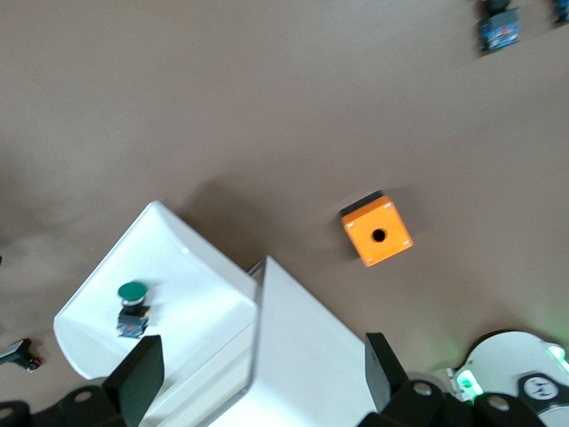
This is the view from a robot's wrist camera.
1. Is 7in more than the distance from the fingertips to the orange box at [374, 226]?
no
